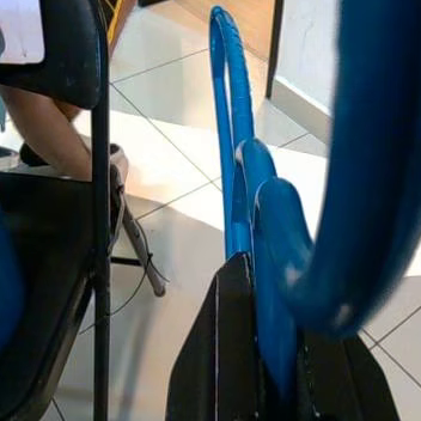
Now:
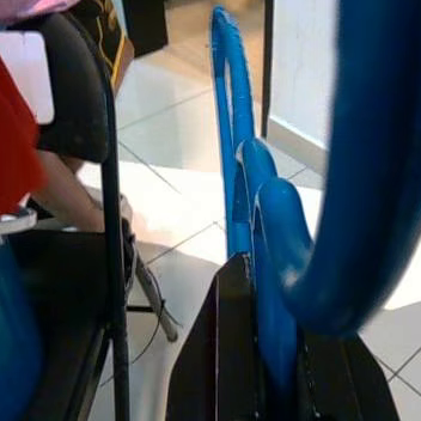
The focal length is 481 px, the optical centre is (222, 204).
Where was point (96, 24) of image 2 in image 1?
out of view
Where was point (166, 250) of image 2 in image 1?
[159, 206]
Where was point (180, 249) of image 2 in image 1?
[173, 206]
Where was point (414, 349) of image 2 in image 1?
[398, 321]
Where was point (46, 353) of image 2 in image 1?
[26, 297]
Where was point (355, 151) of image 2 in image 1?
on the gripper
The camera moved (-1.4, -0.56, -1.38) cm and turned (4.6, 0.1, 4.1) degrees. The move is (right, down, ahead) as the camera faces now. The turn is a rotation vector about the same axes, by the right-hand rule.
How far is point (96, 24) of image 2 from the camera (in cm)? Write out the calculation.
Match in image 1: out of view, so can't triangulate
Depth by eye ≈ 65.1 cm
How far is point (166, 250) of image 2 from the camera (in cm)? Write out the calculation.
Match in image 1: (159, 206)
Lens distortion: small
Corrected for the turn = (159, 206) rotated by (-4.6, -0.1, -4.1) degrees = (160, 249)
Parallax in x = 160 − 166 = -6 px, too small to triangulate
Depth by eye ≈ 117.0 cm
